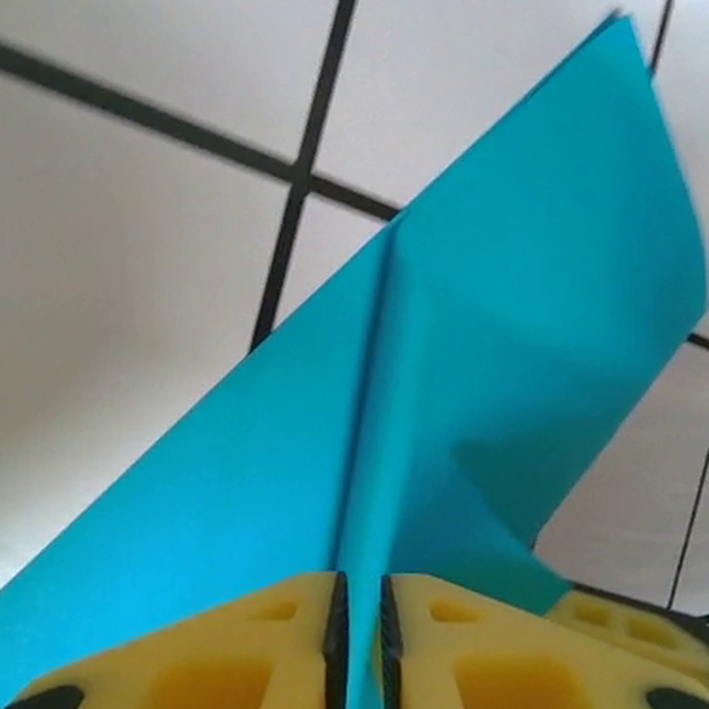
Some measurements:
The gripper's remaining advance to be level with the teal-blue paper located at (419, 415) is 0.062 meters.
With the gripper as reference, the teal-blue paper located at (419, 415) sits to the right.
